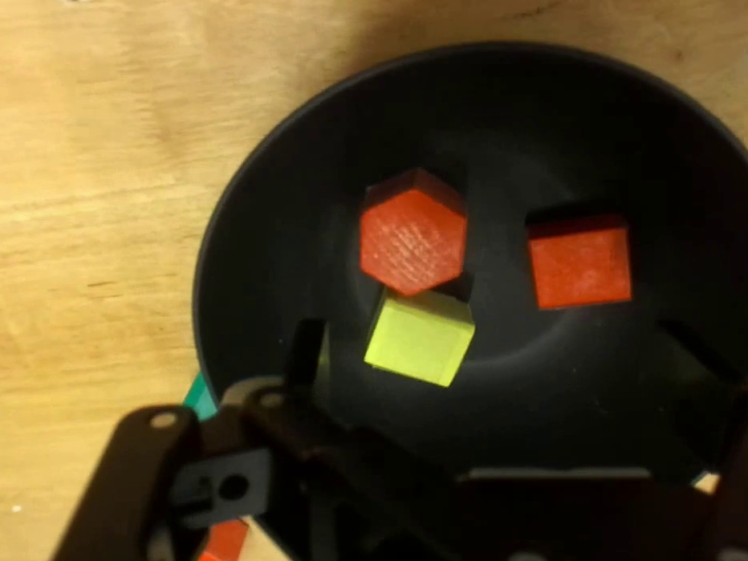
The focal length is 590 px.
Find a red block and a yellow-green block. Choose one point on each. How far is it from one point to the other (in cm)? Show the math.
Red block: at (414, 213), depth ≈ 19.1 cm
Yellow-green block: at (421, 334), depth ≈ 21.0 cm
Gap across the image ≈ 4.1 cm
Depth gap = 21.0 - 19.1 = 1.9 cm
Distance = sqrt(gap across the image^2 + depth gap^2) = sqrt(4.1^2 + 1.9^2) = 4.5 cm
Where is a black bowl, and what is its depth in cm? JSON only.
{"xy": [546, 127], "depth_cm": 19.7}
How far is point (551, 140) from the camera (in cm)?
20.2
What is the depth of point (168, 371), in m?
0.27
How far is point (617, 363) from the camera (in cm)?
22.8
